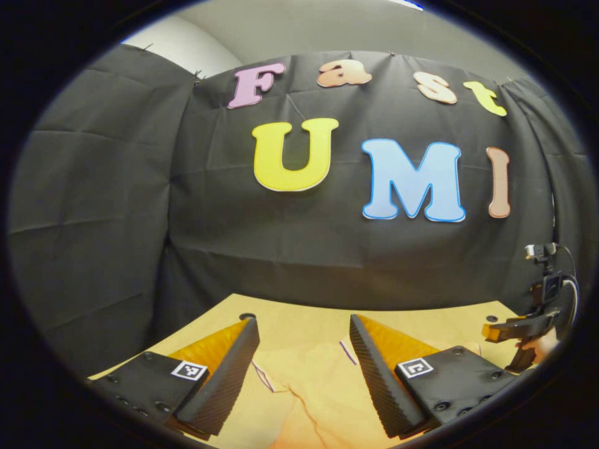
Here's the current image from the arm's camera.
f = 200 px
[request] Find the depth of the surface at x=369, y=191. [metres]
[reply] 0.665 m
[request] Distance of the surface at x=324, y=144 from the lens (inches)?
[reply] 27.6 in
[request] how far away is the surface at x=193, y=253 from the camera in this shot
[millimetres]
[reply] 851 mm
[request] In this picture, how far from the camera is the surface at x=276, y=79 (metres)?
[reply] 0.766 m
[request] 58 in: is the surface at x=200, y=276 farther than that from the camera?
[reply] No
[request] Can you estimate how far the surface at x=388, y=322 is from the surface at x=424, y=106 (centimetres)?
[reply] 99.9 cm
